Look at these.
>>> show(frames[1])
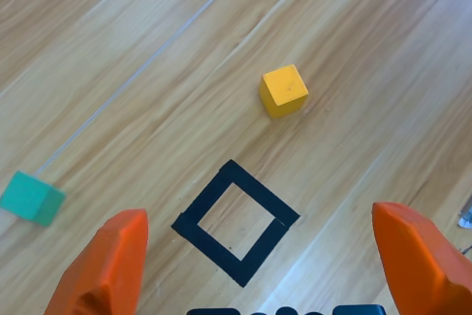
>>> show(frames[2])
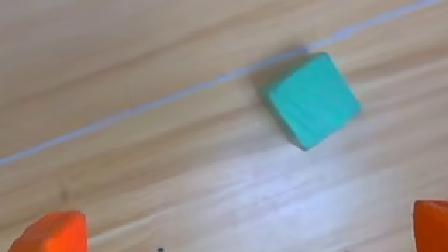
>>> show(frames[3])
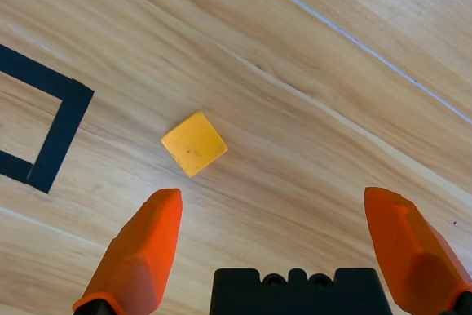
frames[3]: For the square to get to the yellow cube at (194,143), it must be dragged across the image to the right.
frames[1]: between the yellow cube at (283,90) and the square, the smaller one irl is the yellow cube.
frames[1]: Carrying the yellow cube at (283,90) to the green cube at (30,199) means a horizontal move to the left in the frame.
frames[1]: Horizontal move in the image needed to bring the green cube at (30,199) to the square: right.
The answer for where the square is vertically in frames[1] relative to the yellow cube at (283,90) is down.
